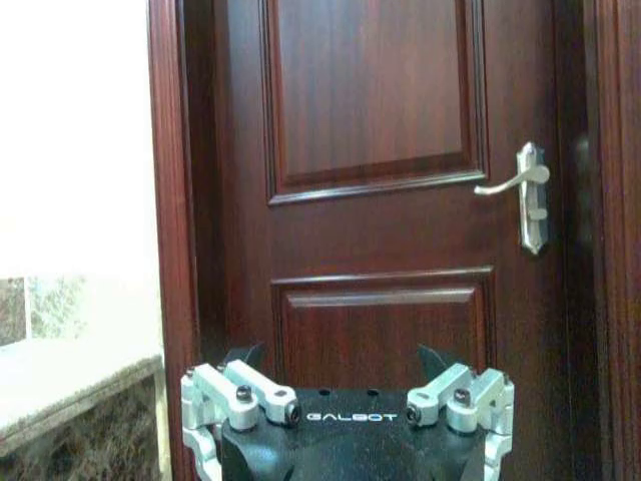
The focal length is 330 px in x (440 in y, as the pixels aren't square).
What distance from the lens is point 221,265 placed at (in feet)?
2.411

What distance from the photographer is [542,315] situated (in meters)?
0.590

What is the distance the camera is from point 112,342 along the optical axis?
2.252 feet

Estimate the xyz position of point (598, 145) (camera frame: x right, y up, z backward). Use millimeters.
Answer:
(404, 107, -482)

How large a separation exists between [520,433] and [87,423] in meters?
0.755

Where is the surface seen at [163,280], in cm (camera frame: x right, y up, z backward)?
(-32.8, -5.8, -65.3)

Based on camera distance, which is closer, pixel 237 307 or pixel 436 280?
pixel 436 280

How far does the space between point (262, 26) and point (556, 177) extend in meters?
0.634

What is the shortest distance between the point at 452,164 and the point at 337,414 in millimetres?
579

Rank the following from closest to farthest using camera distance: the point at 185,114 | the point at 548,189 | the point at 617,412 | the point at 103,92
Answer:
the point at 617,412 → the point at 548,189 → the point at 185,114 → the point at 103,92

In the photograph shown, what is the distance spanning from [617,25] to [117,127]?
2.963 ft

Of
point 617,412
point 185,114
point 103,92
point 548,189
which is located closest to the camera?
point 617,412

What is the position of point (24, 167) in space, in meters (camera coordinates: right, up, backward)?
(-0.718, 0.131, -0.768)

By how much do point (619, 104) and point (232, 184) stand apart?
69.2cm

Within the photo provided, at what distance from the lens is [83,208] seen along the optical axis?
0.726 m

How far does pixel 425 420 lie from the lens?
0.119 metres

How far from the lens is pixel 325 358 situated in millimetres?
696

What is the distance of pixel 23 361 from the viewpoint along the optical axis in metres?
0.607

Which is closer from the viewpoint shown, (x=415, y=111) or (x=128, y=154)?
(x=415, y=111)

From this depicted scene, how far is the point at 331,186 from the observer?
689 millimetres

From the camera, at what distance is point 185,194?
64.9 cm

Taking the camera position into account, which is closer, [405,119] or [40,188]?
[405,119]

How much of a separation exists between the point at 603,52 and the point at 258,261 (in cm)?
65.5
